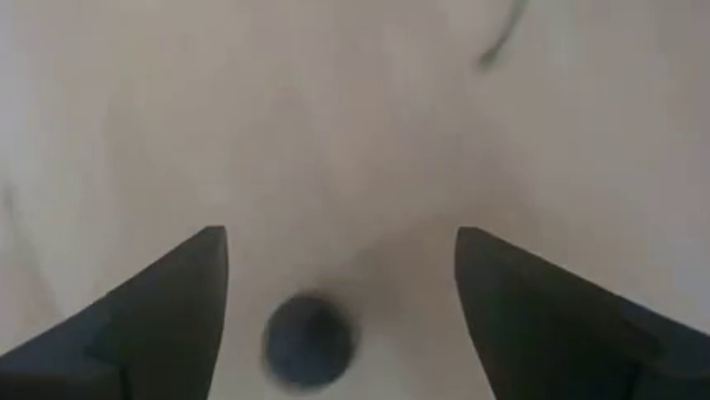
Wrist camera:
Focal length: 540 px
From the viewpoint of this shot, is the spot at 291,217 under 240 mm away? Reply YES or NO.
YES

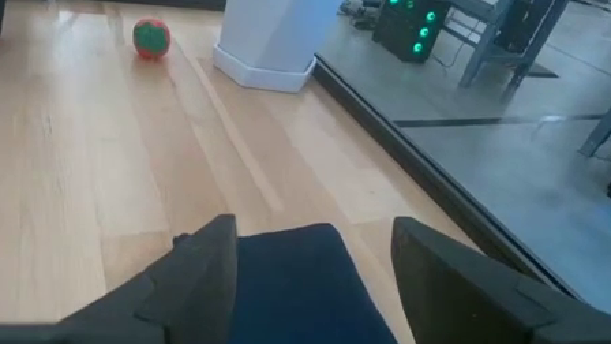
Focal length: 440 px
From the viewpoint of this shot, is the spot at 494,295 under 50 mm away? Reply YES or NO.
NO

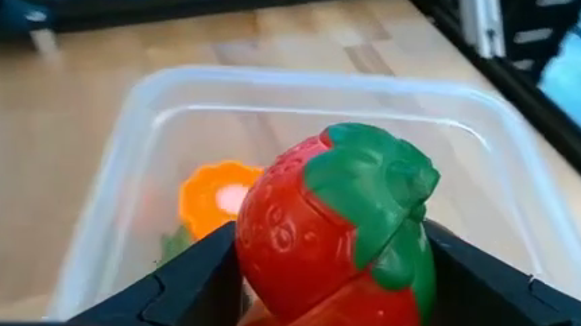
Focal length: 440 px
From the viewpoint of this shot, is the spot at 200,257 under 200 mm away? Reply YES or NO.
YES

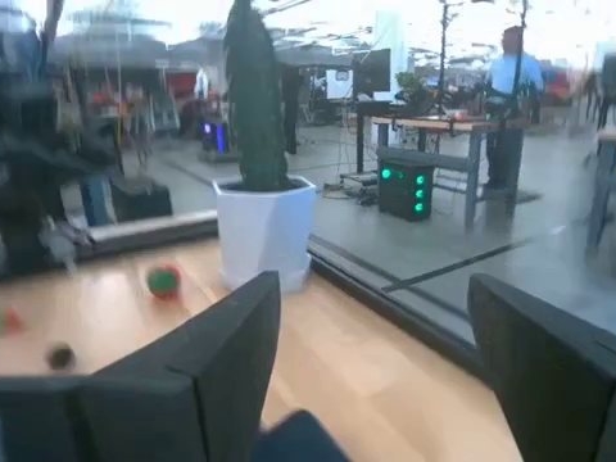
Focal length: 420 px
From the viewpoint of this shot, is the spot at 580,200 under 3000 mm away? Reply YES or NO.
NO

